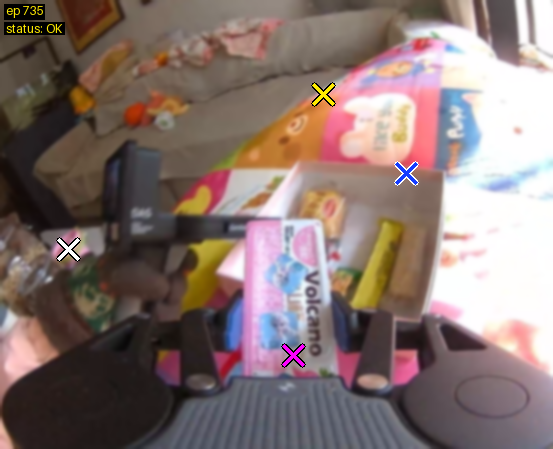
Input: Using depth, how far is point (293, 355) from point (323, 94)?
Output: ~591 mm
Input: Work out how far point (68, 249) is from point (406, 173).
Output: Estimated: 845 mm.
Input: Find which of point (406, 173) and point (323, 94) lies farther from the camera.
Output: Point (323, 94) lies farther out.
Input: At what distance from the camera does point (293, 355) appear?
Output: It's about 112 mm away.
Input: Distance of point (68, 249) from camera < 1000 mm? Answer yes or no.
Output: Yes.
